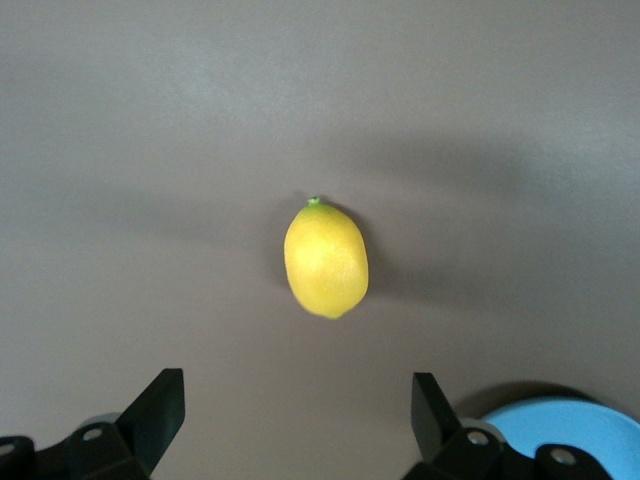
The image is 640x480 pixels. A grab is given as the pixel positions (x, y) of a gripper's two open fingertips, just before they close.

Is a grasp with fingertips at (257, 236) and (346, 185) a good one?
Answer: No

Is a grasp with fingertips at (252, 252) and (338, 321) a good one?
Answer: No

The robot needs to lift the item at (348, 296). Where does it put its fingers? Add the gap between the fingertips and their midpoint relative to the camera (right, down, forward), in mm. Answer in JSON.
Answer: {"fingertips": [[270, 247], [383, 270]], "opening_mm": 89, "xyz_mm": [3, 12, 302]}

